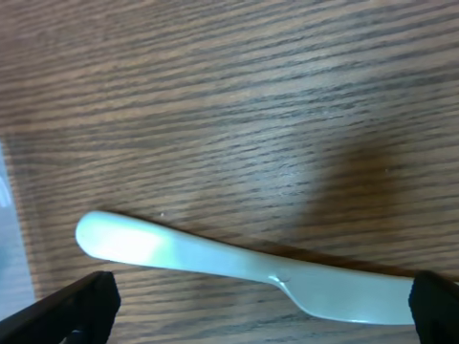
How far must the jaws travel forward to reach the level of the loose white knife at column 245, row 263?
[A] 22 centimetres
[B] 3 centimetres
[C] 6 centimetres
[D] 12 centimetres
=> [B] 3 centimetres
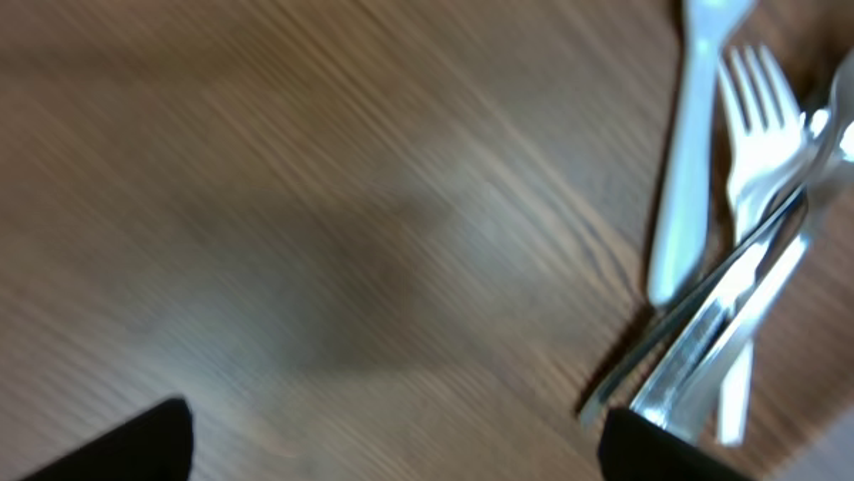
How far must the jaws travel forward to reach the level of the white plastic fork at column 686, row 158?
[A] 1 centimetre
[B] 11 centimetres
[C] 2 centimetres
[D] 5 centimetres
=> [B] 11 centimetres
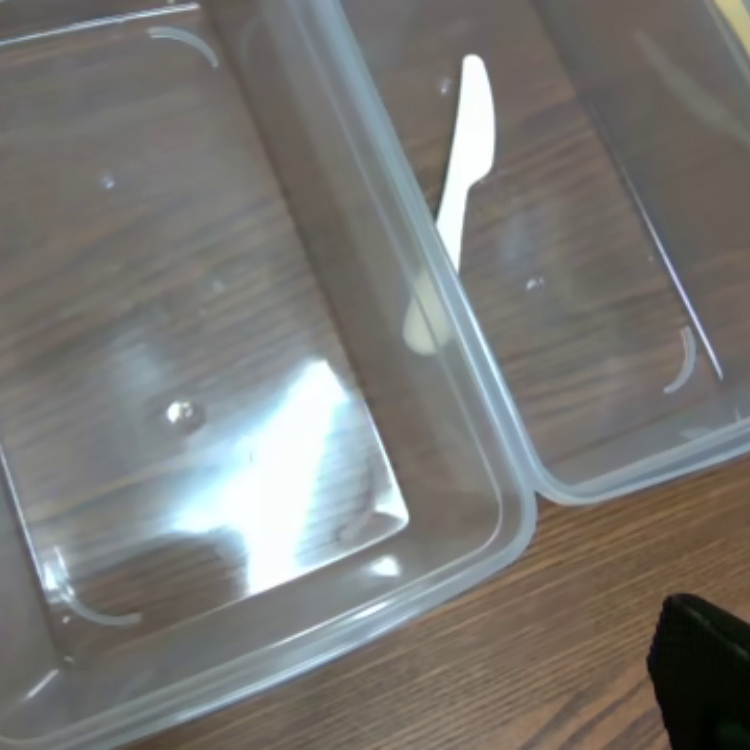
How far must the jaws travel forward to reach the level of the white plastic knife at column 451, row 188?
[A] 28 centimetres
[B] 70 centimetres
[C] 45 centimetres
[D] 110 centimetres
=> [A] 28 centimetres
